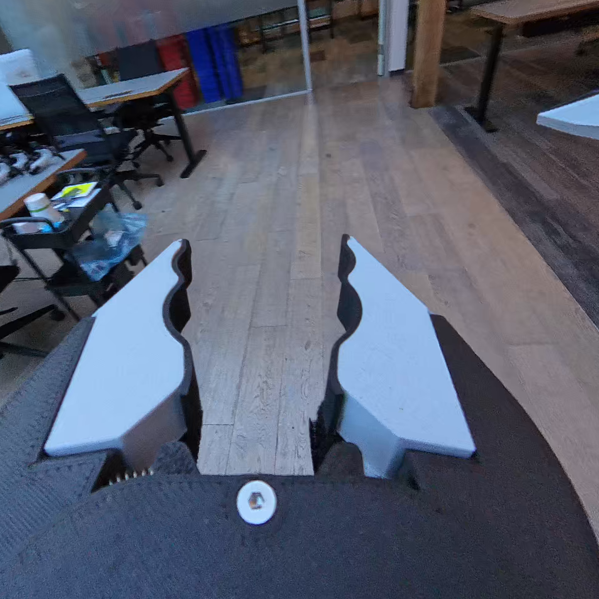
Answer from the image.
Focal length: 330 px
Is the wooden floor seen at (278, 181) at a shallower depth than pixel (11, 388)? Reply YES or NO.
NO
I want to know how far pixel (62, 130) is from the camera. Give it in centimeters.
218.6 cm
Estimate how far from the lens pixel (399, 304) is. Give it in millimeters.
98 mm
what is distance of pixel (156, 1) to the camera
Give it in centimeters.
346.9 cm
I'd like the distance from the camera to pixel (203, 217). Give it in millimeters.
2342 mm
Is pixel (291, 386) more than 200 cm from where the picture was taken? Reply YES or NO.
NO
